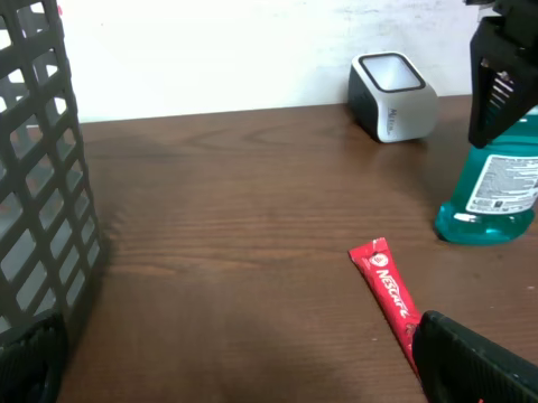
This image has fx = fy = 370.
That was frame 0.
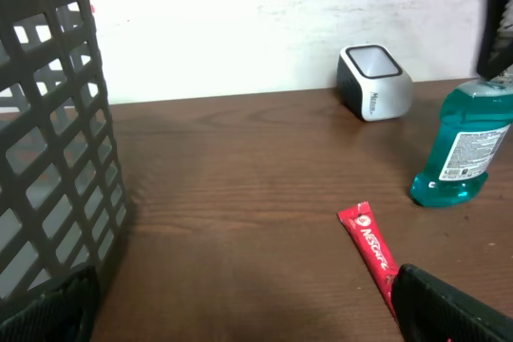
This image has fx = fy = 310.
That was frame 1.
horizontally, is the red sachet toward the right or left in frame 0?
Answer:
right
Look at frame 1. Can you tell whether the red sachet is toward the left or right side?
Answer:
right
